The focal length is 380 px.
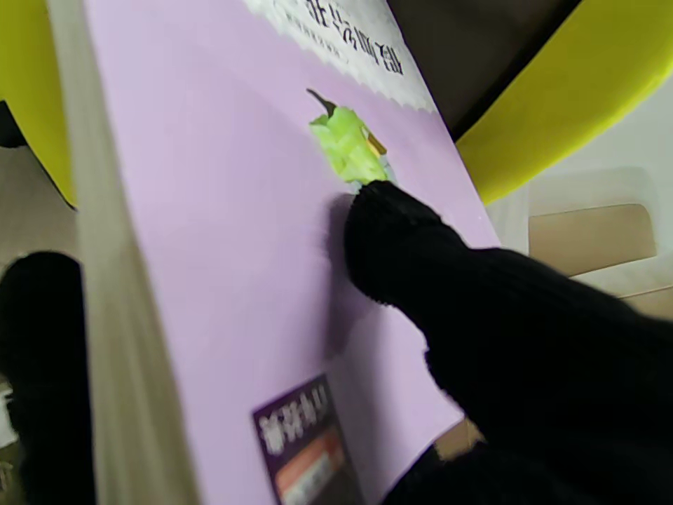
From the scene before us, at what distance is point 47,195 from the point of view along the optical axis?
15.0 centimetres

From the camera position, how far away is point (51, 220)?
0.498 ft

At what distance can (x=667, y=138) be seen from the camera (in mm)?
441

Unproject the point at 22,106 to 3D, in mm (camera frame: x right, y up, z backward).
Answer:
(-91, 42, -107)

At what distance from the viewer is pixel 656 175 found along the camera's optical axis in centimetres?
43.6

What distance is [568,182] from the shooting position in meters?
0.487

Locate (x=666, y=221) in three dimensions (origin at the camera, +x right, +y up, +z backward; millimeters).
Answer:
(356, 34, -419)

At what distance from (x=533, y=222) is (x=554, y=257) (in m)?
0.051

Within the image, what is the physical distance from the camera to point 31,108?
10.8 cm

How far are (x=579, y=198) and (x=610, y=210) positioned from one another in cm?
3.6

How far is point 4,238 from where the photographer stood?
13.8 centimetres

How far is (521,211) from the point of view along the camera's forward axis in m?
0.505

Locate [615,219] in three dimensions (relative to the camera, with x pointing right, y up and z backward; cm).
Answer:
(32.2, 3.8, -44.7)

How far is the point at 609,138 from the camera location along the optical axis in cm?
47.7

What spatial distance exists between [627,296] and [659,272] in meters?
0.039
